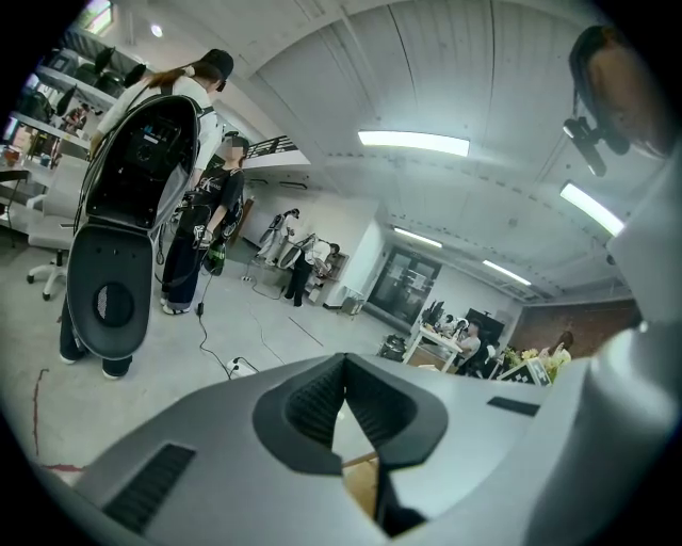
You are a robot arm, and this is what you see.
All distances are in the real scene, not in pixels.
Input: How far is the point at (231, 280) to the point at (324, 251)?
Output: 163 centimetres
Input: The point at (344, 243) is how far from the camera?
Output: 364 centimetres
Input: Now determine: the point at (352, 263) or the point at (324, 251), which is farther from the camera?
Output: The point at (352, 263)
